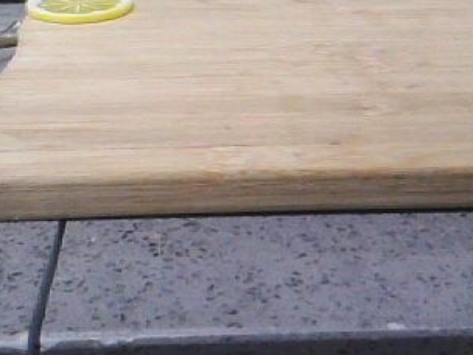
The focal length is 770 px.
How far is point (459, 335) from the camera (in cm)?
21.0
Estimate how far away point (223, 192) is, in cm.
25.5
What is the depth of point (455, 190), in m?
0.259
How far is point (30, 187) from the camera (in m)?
0.250
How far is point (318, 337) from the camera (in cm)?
20.8
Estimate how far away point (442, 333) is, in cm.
21.0
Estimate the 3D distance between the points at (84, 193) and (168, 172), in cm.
2.9
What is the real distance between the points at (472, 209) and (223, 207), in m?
0.085
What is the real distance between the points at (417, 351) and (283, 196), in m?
0.068
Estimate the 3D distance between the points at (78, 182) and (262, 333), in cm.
8.1
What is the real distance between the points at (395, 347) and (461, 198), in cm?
7.0
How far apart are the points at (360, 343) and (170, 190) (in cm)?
8.0
